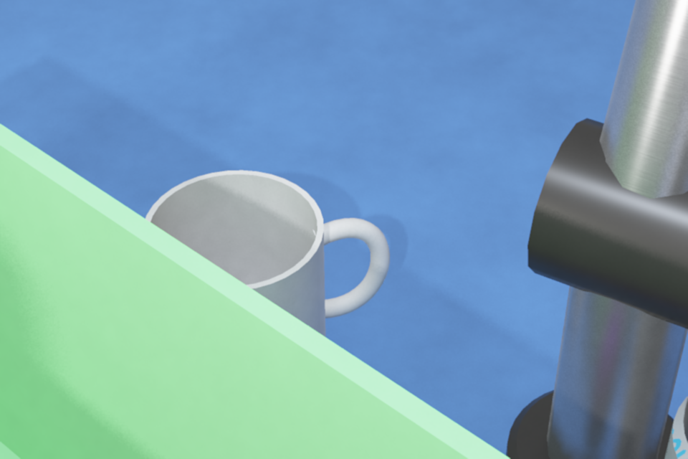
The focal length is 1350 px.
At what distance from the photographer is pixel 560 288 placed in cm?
74.8

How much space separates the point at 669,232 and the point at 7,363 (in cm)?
29.6

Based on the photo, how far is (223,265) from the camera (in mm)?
720

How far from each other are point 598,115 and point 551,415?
30.9 cm

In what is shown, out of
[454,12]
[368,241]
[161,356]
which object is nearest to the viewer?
[161,356]

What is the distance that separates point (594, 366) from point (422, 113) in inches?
13.60

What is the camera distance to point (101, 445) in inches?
22.56

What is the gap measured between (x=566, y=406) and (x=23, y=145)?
0.256m

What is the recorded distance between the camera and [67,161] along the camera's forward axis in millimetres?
834

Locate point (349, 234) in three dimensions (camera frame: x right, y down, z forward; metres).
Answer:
(0.003, 0.002, 0.669)

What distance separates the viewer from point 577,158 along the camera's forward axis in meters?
0.511

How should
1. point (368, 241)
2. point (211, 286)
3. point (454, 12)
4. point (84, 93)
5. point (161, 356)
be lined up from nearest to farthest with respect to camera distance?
point (211, 286)
point (161, 356)
point (368, 241)
point (84, 93)
point (454, 12)

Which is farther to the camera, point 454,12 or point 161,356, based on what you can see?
point 454,12

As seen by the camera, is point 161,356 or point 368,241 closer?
point 161,356

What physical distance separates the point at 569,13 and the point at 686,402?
1.609 feet

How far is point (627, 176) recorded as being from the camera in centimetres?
49.9

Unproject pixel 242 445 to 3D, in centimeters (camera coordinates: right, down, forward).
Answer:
(-3.6, 7.7, 47.8)

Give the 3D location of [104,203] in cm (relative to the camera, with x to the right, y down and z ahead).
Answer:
(-8.3, -0.9, 46.5)

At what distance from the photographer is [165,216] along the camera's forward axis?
2.200 ft

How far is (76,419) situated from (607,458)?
23.0 centimetres

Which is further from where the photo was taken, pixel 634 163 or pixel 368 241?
pixel 368 241

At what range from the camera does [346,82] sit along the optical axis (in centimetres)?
89.5

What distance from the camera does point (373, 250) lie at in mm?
684
